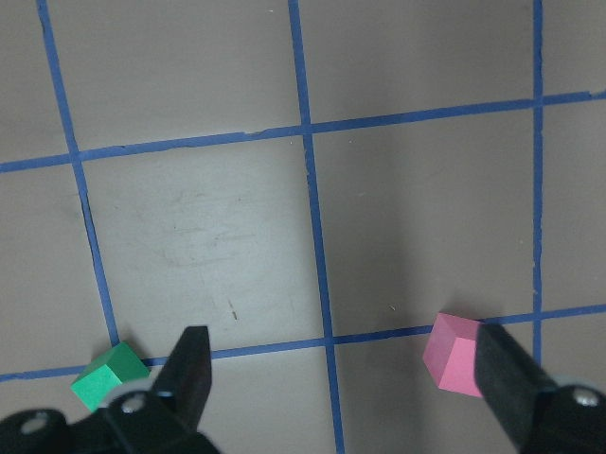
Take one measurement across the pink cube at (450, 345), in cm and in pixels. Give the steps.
Real size ~ 8.0 cm
Opposite edges: (450, 315), (452, 390)
Apparent size = sqrt((452 - 450)**2 + (390 - 315)**2) = 75 px
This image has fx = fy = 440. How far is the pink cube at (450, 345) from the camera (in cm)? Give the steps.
Distance = focal length * real size / apparent size = 440 * 8.0 / 75 = 46.9 cm
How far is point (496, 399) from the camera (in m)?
0.127
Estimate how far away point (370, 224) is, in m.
0.476
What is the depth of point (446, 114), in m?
0.454
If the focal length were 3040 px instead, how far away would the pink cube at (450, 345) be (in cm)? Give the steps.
Distance = focal length * real size / apparent size = 3040 * 8.0 / 75 = 324.3 cm
